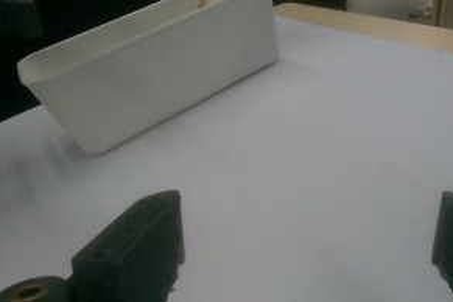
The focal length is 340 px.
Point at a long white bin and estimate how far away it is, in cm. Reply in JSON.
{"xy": [128, 73], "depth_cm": 33.7}
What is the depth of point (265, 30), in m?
0.404
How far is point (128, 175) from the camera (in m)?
0.330
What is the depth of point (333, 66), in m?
0.399
